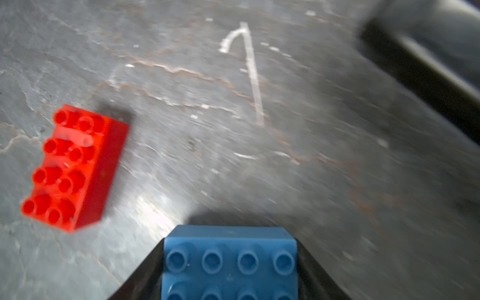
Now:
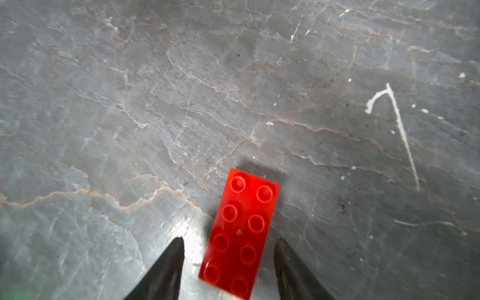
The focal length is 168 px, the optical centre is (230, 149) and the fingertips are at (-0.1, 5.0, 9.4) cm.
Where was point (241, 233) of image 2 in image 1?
[60, 165]
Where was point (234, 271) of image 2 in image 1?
[51, 202]
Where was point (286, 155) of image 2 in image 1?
[143, 97]
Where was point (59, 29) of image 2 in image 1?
out of view
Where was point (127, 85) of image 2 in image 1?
out of view
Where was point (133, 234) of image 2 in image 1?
out of view
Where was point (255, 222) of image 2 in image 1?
[73, 153]
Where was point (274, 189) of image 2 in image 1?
[99, 120]
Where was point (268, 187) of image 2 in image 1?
[90, 117]
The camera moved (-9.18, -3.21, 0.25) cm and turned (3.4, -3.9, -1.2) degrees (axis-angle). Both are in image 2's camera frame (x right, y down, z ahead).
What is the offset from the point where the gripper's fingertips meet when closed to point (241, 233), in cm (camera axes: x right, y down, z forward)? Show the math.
Same point in image 1: (60, 165)
Lens distortion: small
With the camera's turn undone = (60, 165) rotated by (-3.4, 3.9, 1.2) degrees = (80, 171)
Parallax in x = 80 - 241 = -161 px
Pixels from centre = 80 - 230 = -150 px
Depth = (focal length × move right - pixels from centre × move ahead) / parallax = (168 × (-9.18) - (-150) × 0.25) / (-161) = (-1542.24 - (-37.5)) / (-161) = -1504.74 / (-161) = 9.3 cm
Right of the camera ≈ 0.6 cm
Down from the camera ≈ 4.4 cm
Offset = (right, down, depth) - fingertips = (0.6, 4.4, 9.3) - (-0.1, 5.0, 9.4) = (0.7, -0.6, -0.1) cm
If I closed now, would that point be between the fingertips? yes
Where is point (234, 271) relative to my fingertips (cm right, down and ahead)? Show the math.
Same point in image 1: (51, 202)
Lens distortion: small
With the camera's turn undone = (51, 202) rotated by (-3.4, 3.9, 1.2) degrees = (70, 206)
Parallax in x = 70 - 234 = -164 px
Pixels from centre = 70 - 230 = -160 px
Depth = (focal length × move right - pixels from centre × move ahead) / parallax = (168 × (-9.18) - (-160) × 0.25) / (-164) = (-1542.24 - (-40)) / (-164) = -1502.24 / (-164) = 9.2 cm
Right of the camera ≈ 0.2 cm
Down from the camera ≈ 6.2 cm
Offset = (right, down, depth) - fingertips = (0.2, 6.2, 9.2) - (-0.1, 5.0, 9.4) = (0.3, 1.2, -0.2) cm
If I closed now, would that point be between the fingertips? yes
